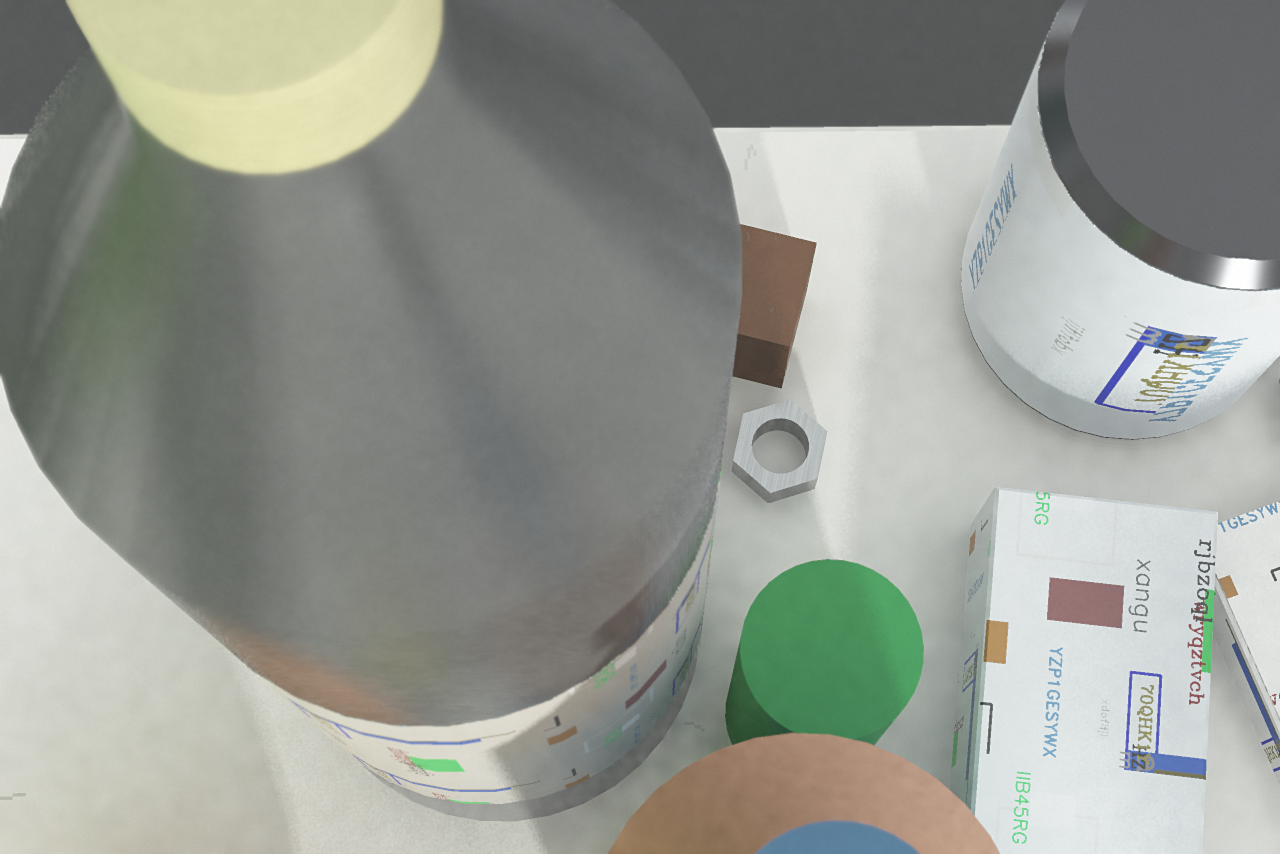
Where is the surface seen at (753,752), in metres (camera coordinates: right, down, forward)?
(0.017, 0.049, 0.320)

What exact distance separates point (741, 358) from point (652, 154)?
0.797ft

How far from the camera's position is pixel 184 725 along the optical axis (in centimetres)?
46.4

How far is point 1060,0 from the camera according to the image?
122.3 cm

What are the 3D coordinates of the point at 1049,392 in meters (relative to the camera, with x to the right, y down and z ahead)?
(0.090, -0.008, 0.463)

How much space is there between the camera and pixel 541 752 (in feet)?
1.176

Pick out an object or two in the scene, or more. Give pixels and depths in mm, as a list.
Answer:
- nut (791, 424): 474 mm

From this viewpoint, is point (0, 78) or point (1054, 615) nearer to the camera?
point (1054, 615)

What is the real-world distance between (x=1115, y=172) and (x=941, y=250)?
11.4 cm

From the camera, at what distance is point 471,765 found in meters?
0.356

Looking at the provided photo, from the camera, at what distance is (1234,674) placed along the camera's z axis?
0.463m

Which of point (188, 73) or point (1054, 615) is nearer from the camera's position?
point (188, 73)

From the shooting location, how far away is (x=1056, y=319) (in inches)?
16.84

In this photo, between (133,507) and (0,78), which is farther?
(0,78)

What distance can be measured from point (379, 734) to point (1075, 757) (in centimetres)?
16.3

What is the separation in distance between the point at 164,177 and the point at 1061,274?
25.2 cm

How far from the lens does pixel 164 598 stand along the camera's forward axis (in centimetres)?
47.2

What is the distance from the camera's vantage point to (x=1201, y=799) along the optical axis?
0.421m
